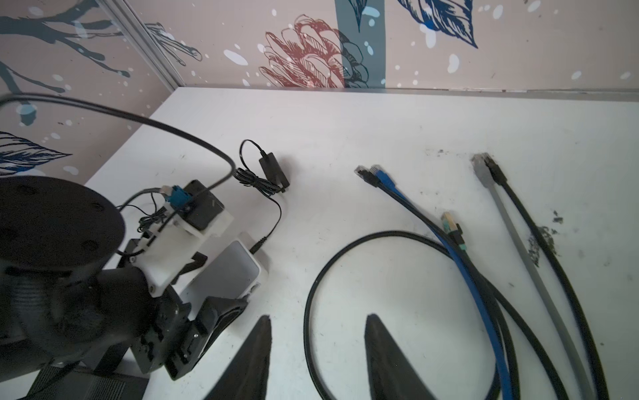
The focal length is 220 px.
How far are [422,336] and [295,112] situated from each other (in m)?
0.40

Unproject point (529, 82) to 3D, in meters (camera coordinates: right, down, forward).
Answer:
(0.335, -0.169, 0.355)

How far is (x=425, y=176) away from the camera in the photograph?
30.8 centimetres

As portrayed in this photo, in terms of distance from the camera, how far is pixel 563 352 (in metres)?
0.19

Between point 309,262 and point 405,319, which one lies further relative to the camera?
point 309,262

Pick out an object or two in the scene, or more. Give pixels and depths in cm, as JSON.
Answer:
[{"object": "switch", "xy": [228, 274], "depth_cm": 28.2}, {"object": "black power adapter", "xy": [273, 169], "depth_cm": 33.8}, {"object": "plug", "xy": [257, 245], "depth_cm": 31.3}]

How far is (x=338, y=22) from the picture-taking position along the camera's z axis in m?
0.40

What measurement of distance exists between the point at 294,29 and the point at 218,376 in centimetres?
53.7

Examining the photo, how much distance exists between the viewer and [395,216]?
0.951 feet

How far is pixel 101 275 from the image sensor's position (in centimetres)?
17.7

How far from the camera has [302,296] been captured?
26.7 centimetres

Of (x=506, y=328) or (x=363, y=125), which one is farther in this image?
(x=363, y=125)

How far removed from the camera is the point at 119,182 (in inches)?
19.10

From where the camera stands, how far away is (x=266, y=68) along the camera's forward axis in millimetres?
540

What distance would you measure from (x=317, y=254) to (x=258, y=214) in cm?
11.6

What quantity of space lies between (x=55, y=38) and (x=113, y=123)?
0.18 m

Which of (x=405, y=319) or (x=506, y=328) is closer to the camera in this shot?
(x=506, y=328)

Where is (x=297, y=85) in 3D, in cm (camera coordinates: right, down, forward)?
(-5.0, -24.8, 53.8)
